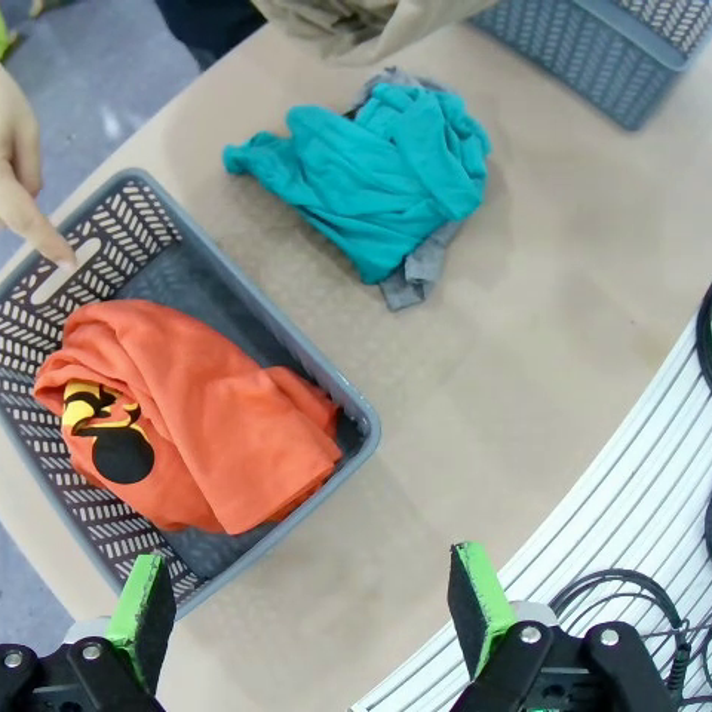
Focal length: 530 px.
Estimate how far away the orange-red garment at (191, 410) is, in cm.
43.2
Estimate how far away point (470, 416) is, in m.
0.465
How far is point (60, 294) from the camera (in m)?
0.465
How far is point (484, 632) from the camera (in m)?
0.097
